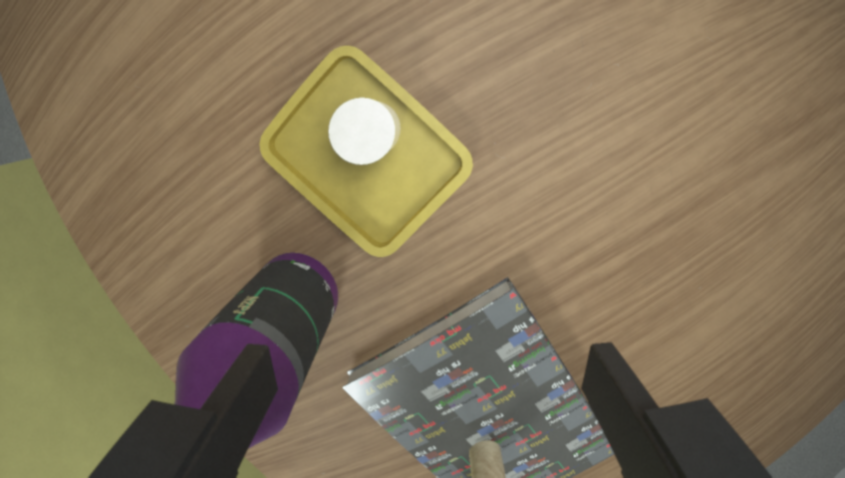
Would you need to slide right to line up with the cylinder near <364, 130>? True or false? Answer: False.
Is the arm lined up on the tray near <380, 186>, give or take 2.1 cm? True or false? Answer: False.
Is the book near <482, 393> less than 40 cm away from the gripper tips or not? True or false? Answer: True.
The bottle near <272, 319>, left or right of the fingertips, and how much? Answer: Left by 7.8 cm.
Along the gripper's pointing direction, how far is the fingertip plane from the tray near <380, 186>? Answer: 16.8 cm.
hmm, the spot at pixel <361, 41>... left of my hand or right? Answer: Left.
